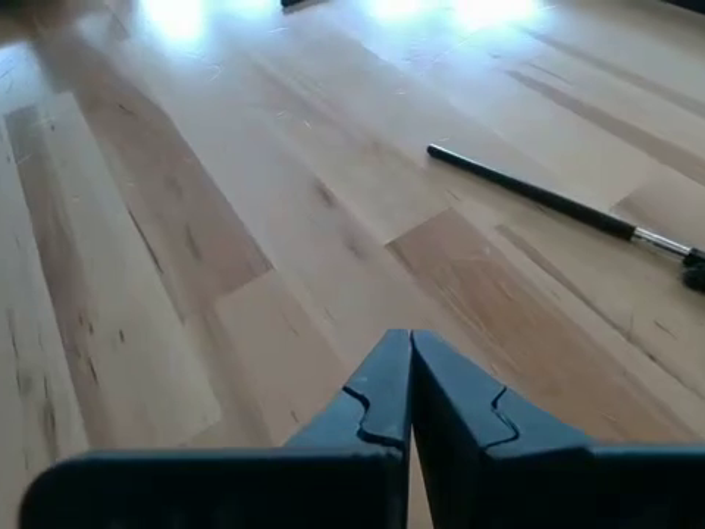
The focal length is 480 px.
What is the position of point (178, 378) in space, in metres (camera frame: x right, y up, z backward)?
(-0.065, -0.042, -0.179)

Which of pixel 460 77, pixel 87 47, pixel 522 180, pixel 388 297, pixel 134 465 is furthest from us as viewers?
pixel 87 47

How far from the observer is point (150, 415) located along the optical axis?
0.562 ft

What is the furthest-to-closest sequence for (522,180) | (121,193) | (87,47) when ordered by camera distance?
(87,47) → (121,193) → (522,180)

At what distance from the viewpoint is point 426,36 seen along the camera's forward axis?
32.1cm

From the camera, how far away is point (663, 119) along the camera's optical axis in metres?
0.24

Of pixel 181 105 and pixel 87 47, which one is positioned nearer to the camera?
pixel 181 105

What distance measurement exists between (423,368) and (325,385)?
0.301ft

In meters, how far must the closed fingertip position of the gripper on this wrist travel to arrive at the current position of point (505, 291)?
0.09

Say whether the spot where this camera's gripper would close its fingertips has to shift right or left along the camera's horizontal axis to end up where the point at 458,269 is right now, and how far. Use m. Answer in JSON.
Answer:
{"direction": "right", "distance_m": 0.030}

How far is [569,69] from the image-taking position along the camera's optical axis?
10.90 inches

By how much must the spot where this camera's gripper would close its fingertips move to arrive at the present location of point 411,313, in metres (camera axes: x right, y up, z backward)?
(0.009, -0.001, -0.076)

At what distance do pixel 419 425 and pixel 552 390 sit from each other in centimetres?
9.0

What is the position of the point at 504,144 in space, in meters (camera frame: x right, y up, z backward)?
(0.078, 0.061, -0.241)

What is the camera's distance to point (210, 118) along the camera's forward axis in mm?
287

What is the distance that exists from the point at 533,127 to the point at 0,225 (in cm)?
28.0

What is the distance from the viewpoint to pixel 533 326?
0.17 meters

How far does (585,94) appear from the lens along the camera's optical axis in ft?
0.85

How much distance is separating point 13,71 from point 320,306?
1.078 ft

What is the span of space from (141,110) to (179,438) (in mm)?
220

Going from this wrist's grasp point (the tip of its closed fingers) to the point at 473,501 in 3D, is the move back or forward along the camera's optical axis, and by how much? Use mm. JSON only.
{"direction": "back", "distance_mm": 46}

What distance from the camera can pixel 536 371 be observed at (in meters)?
0.16

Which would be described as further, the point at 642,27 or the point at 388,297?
the point at 642,27

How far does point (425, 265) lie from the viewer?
0.20 meters

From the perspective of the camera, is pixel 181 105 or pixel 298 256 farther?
pixel 181 105

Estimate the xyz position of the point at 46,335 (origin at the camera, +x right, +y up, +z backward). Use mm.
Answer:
(-126, -29, -199)

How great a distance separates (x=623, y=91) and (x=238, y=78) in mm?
233
